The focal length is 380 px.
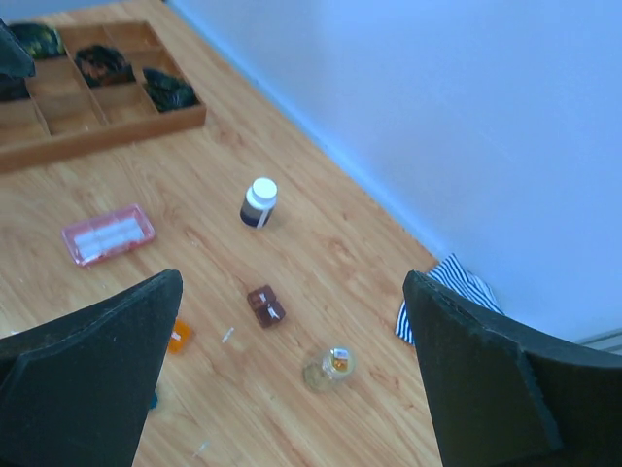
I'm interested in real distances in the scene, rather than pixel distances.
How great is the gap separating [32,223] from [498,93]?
2.335 feet

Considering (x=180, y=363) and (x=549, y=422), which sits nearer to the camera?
(x=549, y=422)

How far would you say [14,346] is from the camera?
0.249ft

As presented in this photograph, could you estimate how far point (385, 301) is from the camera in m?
0.669

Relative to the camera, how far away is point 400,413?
0.573m

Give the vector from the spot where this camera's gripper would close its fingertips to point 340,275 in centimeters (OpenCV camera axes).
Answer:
(6.3, 5.9, 51.6)

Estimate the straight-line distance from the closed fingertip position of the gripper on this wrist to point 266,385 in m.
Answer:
0.434

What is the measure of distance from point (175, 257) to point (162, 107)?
0.279 metres

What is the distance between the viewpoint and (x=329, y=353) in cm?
48.9

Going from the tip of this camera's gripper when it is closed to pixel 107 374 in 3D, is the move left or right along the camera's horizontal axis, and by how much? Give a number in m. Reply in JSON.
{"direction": "left", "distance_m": 0.045}

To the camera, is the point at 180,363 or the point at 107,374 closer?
the point at 107,374

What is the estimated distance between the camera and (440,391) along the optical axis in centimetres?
11.1

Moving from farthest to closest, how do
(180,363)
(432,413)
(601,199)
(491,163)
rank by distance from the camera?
(491,163) > (601,199) > (180,363) > (432,413)

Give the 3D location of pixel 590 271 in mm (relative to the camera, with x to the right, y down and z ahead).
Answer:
(463, 67, 613)

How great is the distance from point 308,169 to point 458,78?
1.043 ft

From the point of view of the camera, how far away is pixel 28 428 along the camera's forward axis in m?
0.069

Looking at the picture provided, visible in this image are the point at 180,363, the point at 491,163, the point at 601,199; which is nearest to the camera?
the point at 180,363

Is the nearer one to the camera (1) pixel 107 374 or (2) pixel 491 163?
(1) pixel 107 374

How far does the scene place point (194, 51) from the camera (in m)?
0.843

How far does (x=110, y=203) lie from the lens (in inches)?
23.32

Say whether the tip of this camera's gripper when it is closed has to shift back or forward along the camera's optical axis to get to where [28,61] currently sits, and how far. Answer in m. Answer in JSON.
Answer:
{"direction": "forward", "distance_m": 0.105}

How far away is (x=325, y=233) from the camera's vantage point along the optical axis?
0.701 metres

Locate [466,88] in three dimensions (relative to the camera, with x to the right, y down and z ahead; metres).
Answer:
(0.250, -0.225, 0.590)

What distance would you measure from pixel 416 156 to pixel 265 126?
0.313 metres

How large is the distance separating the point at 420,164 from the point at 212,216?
15.48 inches

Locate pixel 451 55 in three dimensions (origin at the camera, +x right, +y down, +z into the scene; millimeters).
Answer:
(222, -272, 582)

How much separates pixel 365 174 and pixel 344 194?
0.242 feet
